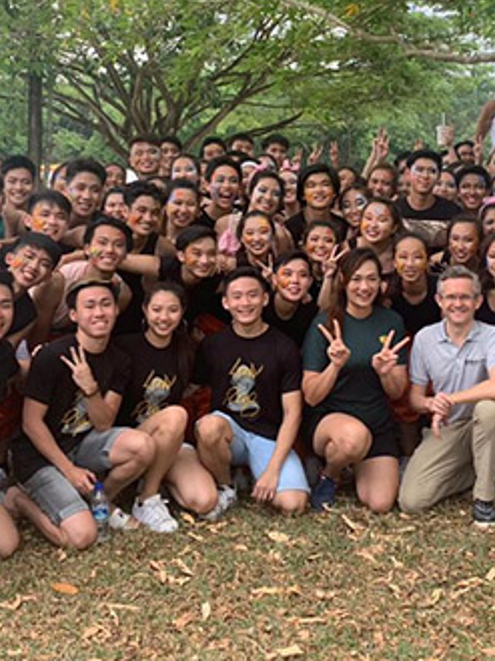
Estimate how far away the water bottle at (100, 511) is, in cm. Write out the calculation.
Opposite edges: (96, 482), (106, 537)
Real size ≈ 29.2 cm
Apparent size = √((106 − 96)² + (537 − 482)²) = 56 px
Focal length ≈ 860 px
Depth = focal length × real size ÷ apparent size = 860 × 29.2 ÷ 56 = 448.4 cm
